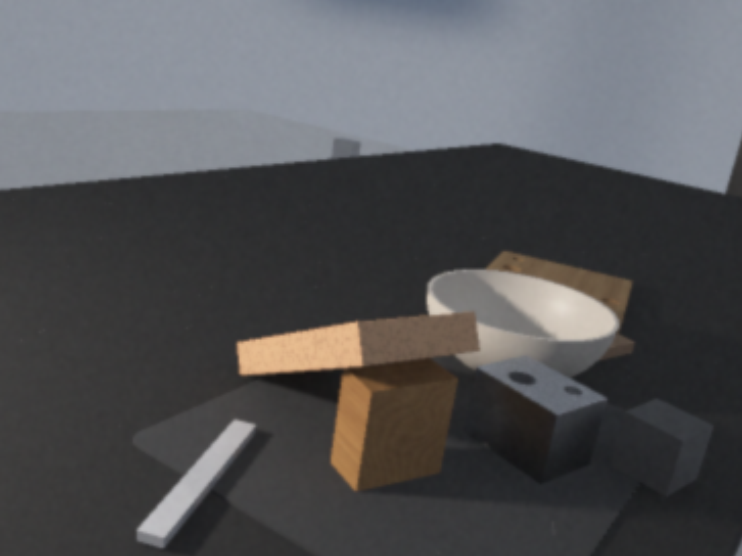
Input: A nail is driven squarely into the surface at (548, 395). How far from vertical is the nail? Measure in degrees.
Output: 1
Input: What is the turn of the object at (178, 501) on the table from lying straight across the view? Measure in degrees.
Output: 76
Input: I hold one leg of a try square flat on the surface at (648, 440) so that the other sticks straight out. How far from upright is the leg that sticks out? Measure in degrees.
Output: 90
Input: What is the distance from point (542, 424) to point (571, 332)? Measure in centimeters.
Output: 21.0
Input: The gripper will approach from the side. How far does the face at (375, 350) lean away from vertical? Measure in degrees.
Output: 28
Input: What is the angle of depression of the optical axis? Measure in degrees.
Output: 18
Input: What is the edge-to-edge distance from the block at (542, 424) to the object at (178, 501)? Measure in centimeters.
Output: 14.2
